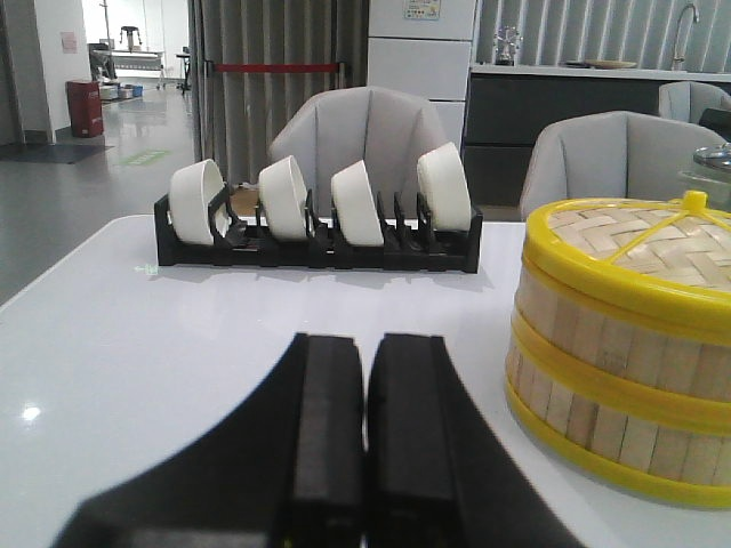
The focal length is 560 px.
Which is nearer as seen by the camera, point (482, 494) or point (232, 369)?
point (482, 494)

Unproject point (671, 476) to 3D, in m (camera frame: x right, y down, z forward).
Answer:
(0.190, 0.143, 0.353)

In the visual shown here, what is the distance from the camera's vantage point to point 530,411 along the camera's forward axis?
1.365 feet

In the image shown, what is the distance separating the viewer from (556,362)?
1.264ft

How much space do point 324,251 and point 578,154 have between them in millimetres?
638

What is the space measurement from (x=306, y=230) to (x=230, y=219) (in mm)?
137

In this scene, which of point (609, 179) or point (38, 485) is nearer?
point (38, 485)

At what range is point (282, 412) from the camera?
0.09m

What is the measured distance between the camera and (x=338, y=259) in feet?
2.31

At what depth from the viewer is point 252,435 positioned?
0.08m

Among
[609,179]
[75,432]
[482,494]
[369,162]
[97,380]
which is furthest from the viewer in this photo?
[369,162]

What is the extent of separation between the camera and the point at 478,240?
70.5 centimetres

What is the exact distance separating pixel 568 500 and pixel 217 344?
322mm

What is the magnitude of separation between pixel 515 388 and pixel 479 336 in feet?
0.40

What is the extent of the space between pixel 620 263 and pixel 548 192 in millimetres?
719

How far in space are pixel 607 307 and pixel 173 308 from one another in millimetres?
426

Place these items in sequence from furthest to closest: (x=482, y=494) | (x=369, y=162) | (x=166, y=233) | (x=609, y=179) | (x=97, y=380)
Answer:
1. (x=369, y=162)
2. (x=609, y=179)
3. (x=166, y=233)
4. (x=97, y=380)
5. (x=482, y=494)

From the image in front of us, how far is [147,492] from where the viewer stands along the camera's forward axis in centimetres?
6.7

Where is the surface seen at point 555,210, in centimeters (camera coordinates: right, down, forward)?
(15.3, -3.1, 45.5)

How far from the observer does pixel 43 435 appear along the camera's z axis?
0.40m

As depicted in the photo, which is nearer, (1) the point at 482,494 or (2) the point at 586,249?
(1) the point at 482,494

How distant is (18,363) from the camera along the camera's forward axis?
1.569ft

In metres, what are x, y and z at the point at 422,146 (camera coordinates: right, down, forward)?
(0.149, -0.273, 1.500)
